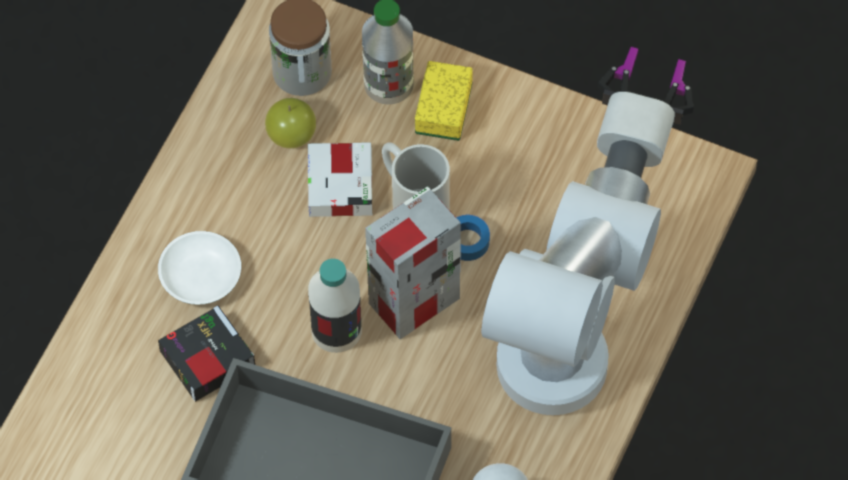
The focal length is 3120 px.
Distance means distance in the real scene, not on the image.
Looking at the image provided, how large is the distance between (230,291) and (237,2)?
4.191 feet

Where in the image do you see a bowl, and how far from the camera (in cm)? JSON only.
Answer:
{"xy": [199, 268], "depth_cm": 368.6}

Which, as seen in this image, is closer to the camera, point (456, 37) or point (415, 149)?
point (415, 149)

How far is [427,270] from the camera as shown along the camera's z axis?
11.640 ft

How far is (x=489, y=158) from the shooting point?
3.763 metres

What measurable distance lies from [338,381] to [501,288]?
0.340 m

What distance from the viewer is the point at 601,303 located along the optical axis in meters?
3.441

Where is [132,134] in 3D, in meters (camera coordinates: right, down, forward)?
(-0.444, -0.161, 4.759)

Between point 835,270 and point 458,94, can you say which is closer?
point 458,94

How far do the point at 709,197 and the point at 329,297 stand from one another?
0.504m

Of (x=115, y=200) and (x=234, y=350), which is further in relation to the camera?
(x=115, y=200)

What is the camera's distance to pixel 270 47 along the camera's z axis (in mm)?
3758

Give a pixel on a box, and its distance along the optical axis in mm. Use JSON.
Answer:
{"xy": [413, 262], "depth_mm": 3507}

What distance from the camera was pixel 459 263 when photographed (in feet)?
11.784

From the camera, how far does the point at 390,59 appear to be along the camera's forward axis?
371.3cm

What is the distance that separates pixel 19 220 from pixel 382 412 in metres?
1.293

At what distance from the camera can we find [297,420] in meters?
3.589

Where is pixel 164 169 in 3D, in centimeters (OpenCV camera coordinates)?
(-31.2, -8.5, 375.8)

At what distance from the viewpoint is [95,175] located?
4.723 metres
